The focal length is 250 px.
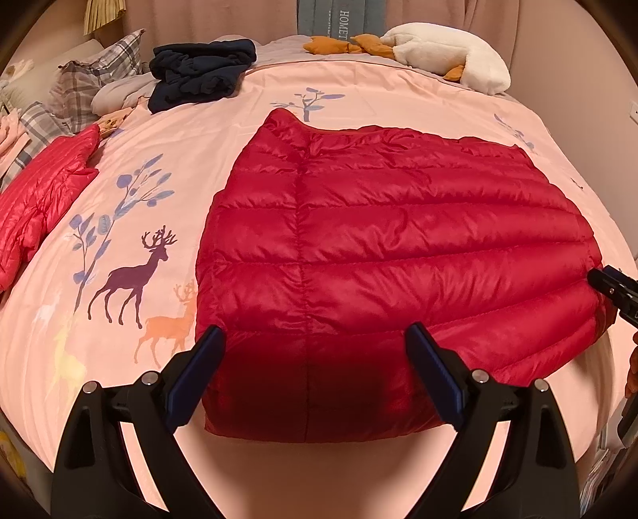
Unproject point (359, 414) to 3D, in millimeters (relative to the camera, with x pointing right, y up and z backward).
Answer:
(20, -70, -95)

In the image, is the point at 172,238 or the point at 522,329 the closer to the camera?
the point at 522,329

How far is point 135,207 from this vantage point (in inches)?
9.86

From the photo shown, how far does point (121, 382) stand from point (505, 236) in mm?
287

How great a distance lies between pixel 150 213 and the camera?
24.1 centimetres

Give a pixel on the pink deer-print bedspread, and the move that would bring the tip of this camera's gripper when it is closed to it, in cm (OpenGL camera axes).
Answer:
[390, 88], offset (19.7, 48.8, -38.2)

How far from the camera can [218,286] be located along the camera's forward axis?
0.12 meters

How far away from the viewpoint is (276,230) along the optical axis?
0.13 meters

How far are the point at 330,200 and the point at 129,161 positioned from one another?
0.42 meters

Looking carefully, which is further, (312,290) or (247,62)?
(247,62)

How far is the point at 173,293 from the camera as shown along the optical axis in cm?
17.9

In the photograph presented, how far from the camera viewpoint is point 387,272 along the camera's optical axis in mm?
113

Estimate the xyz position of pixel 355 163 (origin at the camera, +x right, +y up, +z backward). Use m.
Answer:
(0.026, 0.063, -0.153)

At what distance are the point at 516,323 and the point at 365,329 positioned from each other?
0.284 feet

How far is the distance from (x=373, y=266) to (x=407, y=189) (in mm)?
53

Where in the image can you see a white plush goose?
(449, 56)

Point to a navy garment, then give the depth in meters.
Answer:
(199, 76), 0.427 meters

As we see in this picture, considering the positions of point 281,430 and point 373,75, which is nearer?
point 281,430

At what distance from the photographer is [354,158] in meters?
0.16

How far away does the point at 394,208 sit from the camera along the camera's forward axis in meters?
0.13
